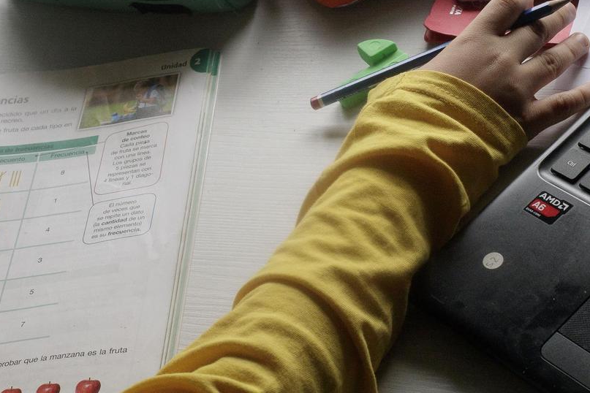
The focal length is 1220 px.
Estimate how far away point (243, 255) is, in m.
0.694
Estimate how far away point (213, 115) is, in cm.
77.4
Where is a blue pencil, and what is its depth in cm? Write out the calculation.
Pixel: (422, 58)
Opposite edges: (311, 104), (569, 0)
Span in pixels = sqrt((569 - 311)^2 + (104 - 0)^2) = 278 px
Actual span: about 17.0 cm
Distance = focal length * actual span / span in pixels = 1220 * 17.0 / 278 = 74.6 cm
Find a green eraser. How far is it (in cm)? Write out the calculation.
Pixel: (375, 63)
Opposite edges: (343, 107), (390, 40)
Span in pixels = sqrt((390 - 343)^2 + (107 - 40)^2) = 82 px
Actual span: about 5.1 cm
Distance = focal length * actual span / span in pixels = 1220 * 5.1 / 82 = 75.9 cm
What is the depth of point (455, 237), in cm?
64.5
